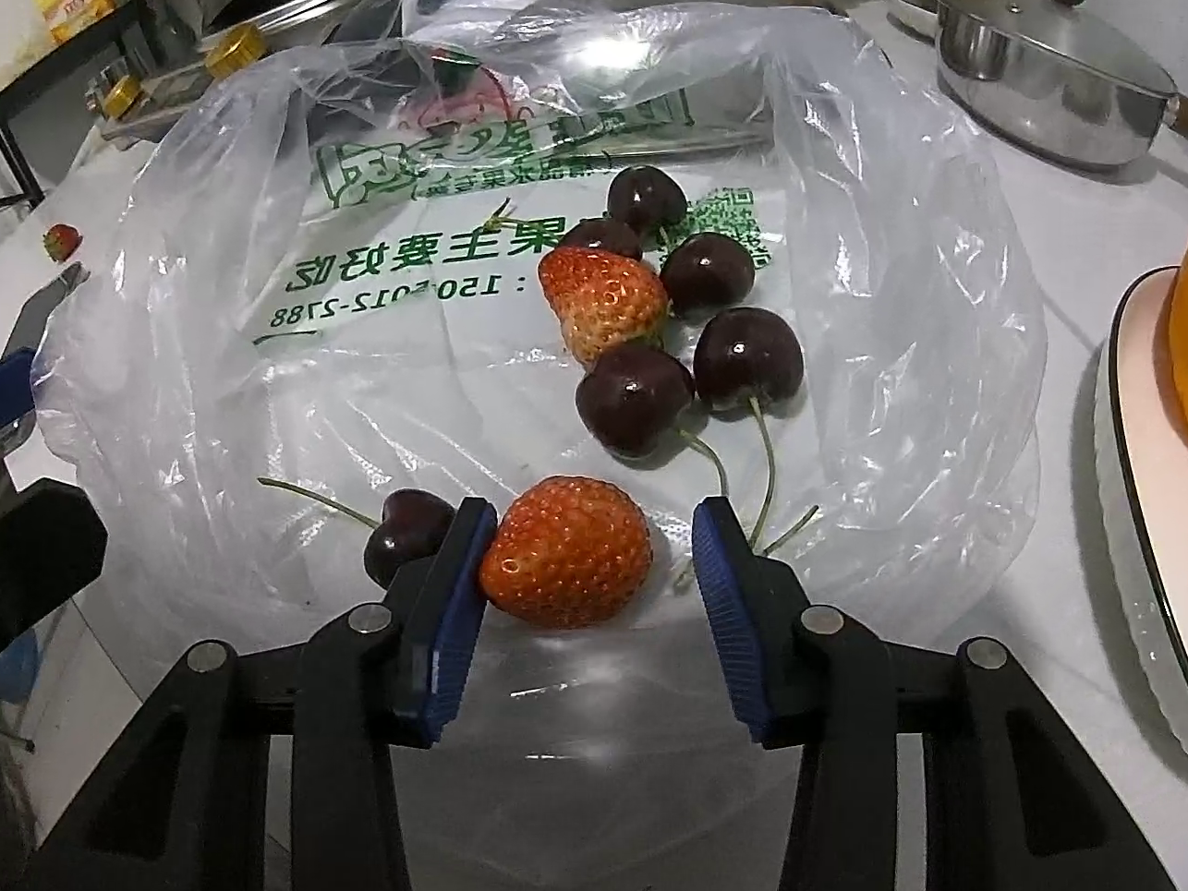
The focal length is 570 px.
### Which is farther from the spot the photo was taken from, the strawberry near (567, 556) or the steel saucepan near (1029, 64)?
It's the steel saucepan.

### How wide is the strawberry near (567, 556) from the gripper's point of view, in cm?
I'd estimate 3.0 cm.

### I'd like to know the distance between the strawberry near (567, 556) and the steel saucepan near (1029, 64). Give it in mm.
Around 301 mm.

